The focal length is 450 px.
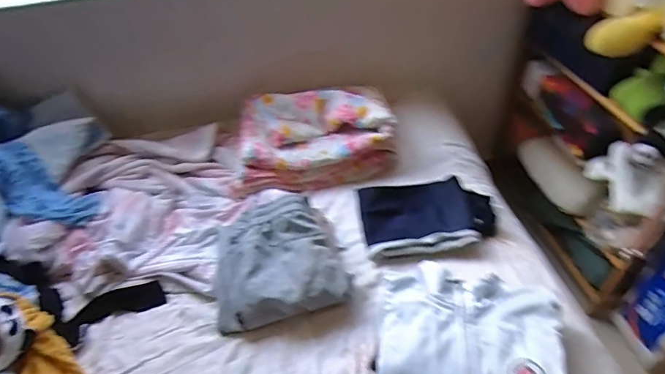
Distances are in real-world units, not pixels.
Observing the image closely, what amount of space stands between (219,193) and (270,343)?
1.600 feet

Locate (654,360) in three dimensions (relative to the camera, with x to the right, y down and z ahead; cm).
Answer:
(90.1, 48.5, 125.2)

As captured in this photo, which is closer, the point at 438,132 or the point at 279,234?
the point at 279,234

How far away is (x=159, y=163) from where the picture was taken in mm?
1289

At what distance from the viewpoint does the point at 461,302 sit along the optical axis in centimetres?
86.6

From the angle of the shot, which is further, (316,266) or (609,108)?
(609,108)

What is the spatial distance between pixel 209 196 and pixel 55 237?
37.7cm

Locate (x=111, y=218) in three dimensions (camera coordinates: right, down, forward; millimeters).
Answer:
(-565, 81, 1161)

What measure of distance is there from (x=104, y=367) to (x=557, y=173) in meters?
1.376

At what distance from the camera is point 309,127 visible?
129.1 cm

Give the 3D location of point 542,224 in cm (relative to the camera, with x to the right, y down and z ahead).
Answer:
(71.6, 12.7, 153.5)

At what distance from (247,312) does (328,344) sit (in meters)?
0.181

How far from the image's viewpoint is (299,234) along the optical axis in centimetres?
100.9

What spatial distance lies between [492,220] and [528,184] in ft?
3.012

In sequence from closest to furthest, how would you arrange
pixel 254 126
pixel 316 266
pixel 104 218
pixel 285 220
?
pixel 316 266 < pixel 285 220 < pixel 104 218 < pixel 254 126

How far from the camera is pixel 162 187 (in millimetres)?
1243

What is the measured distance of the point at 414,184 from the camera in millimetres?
1183

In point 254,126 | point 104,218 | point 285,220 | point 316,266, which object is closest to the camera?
point 316,266

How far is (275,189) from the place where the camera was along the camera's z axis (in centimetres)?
119.7

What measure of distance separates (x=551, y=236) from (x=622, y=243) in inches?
12.00

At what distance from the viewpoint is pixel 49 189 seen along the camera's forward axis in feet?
3.957

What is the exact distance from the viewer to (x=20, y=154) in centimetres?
117.0
